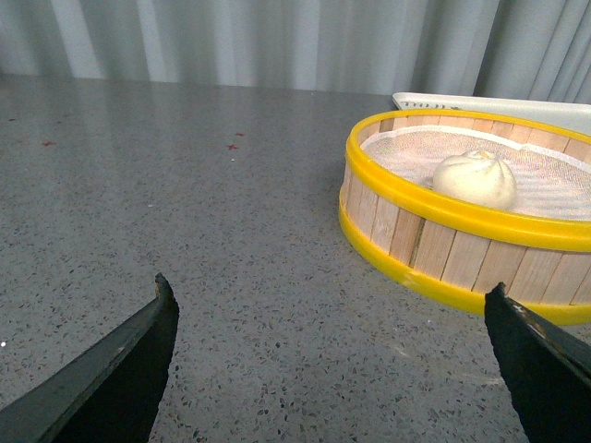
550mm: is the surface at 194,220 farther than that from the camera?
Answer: no
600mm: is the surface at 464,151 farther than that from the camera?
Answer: no
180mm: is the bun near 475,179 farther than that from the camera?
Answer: yes
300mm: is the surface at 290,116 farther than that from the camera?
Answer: yes
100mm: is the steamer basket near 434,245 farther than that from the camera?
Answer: yes
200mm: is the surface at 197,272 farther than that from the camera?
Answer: yes
